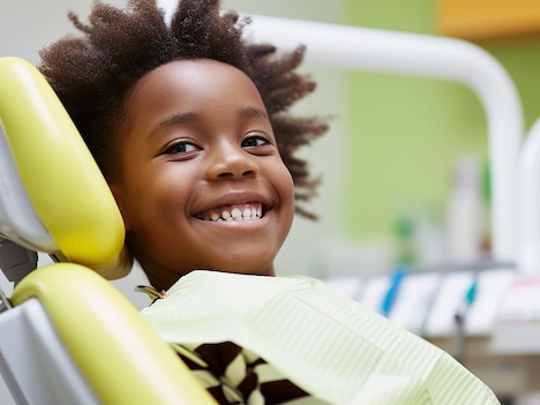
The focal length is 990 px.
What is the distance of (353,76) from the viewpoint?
3.05 meters

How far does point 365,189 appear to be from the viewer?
301 centimetres

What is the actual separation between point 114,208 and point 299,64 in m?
0.40

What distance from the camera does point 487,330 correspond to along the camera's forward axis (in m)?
1.32

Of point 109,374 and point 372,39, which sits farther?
point 372,39

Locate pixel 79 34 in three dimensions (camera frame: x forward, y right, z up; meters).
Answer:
(0.94, -0.18, 0.16)

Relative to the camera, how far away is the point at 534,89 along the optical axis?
9.07 ft

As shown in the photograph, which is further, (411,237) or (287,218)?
(411,237)

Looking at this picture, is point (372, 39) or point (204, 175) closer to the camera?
point (204, 175)

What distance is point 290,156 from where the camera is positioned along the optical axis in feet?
3.45

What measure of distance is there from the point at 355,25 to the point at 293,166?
2.07 m

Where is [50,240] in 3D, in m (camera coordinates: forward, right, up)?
(0.71, -0.16, -0.03)

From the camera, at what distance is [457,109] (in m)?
2.87

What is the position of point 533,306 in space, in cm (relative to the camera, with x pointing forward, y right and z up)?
(130, 35, -14)

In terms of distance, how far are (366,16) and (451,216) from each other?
75 cm

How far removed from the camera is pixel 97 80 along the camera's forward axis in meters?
0.86

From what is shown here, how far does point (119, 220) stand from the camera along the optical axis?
71 centimetres

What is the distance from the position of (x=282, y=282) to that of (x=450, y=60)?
94 cm

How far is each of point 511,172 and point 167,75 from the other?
0.90 metres

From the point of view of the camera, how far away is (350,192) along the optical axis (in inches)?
119

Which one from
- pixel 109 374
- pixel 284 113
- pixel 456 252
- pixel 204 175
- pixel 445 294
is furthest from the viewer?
pixel 456 252

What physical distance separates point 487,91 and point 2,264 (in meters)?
1.03

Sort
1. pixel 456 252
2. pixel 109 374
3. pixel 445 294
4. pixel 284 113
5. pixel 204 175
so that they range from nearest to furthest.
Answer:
1. pixel 109 374
2. pixel 204 175
3. pixel 284 113
4. pixel 445 294
5. pixel 456 252
